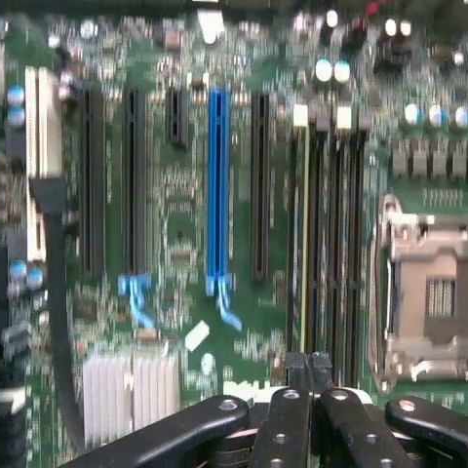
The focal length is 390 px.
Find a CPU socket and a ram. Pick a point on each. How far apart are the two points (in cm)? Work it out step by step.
CPU socket: at (443, 293), depth ≈ 20.0 cm
Ram: at (305, 244), depth ≈ 19.4 cm
Gap across the image ≈ 7.7 cm
Depth gap = 20.0 - 19.4 = 0.6 cm
Straight-line distance = √(gap across the image² + depth gap²) = √(7.7² + 0.6²) = 7.7 cm
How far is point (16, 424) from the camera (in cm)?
18.7
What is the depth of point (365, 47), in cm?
19.3
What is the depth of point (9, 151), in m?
0.180
